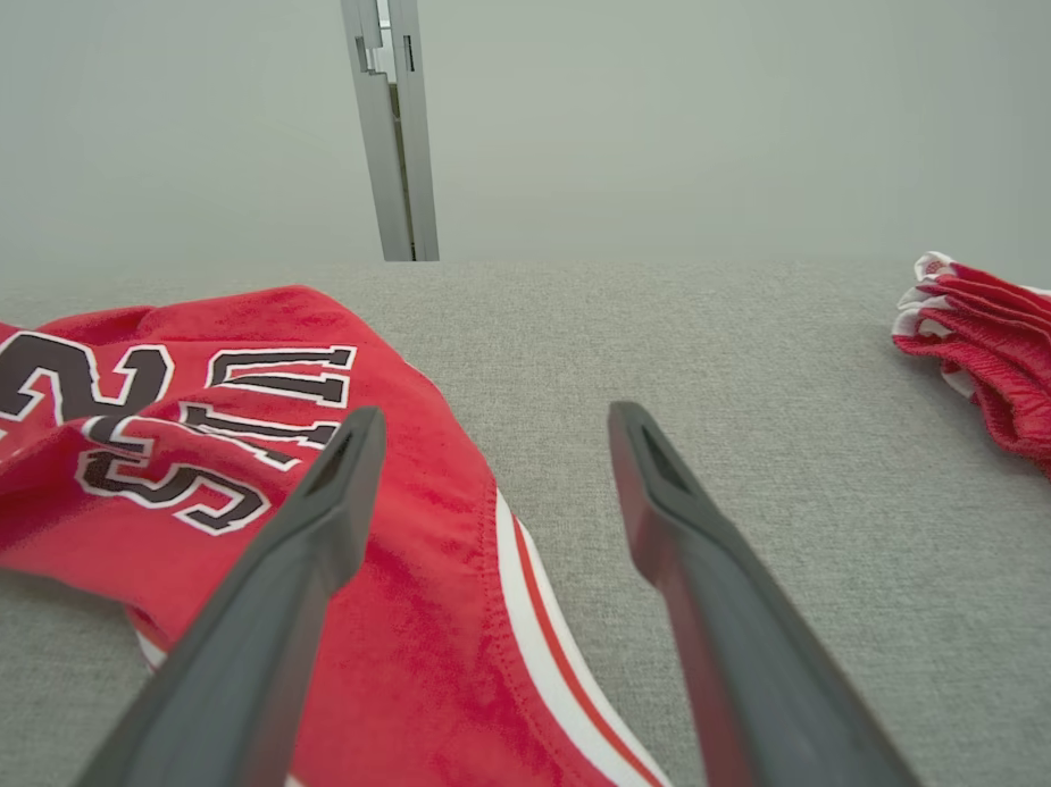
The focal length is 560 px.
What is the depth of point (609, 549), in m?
0.204
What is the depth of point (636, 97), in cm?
62.3
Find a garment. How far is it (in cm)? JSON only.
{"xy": [91, 444], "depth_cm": 18.4}
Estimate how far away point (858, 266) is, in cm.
40.5
